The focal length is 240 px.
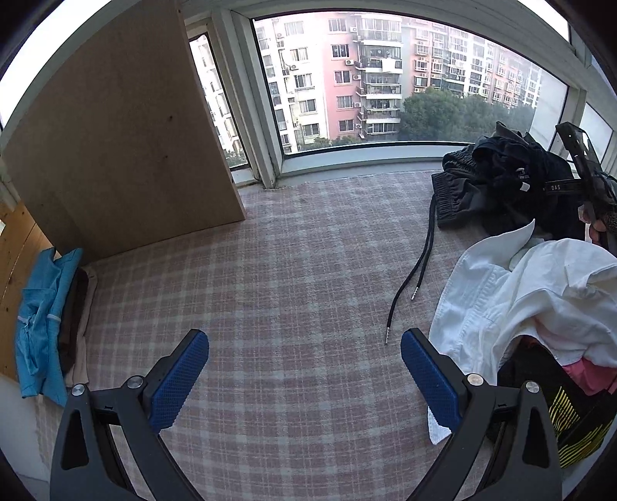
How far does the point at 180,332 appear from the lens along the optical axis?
29.2cm

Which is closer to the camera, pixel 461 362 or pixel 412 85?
pixel 461 362

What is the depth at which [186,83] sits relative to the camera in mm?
208

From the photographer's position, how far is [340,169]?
432 mm

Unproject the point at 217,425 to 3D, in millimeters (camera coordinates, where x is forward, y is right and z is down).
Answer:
(217, -104, 194)

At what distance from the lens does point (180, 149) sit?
278 mm

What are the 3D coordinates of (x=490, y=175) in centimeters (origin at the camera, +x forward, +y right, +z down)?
(27.2, 29.4, -13.7)

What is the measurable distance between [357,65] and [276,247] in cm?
34.5

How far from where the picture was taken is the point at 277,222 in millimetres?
377

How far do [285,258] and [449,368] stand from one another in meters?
0.28

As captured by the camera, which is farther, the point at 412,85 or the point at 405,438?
the point at 412,85

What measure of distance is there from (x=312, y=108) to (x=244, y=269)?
307 millimetres

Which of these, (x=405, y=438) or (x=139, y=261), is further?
(x=139, y=261)

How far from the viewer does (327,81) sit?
320 mm

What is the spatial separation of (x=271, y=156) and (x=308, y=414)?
0.40m

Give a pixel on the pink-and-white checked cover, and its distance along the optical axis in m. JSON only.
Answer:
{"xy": [278, 270], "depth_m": 0.326}

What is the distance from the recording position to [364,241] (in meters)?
0.33

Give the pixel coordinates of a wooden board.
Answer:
[116,135]

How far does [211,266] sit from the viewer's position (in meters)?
0.35
